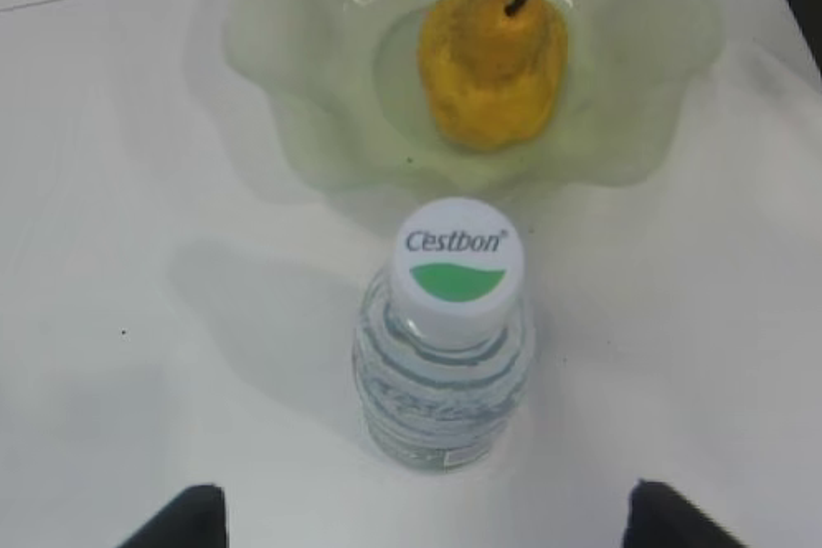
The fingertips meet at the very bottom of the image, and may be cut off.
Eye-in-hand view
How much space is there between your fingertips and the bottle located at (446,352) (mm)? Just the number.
86

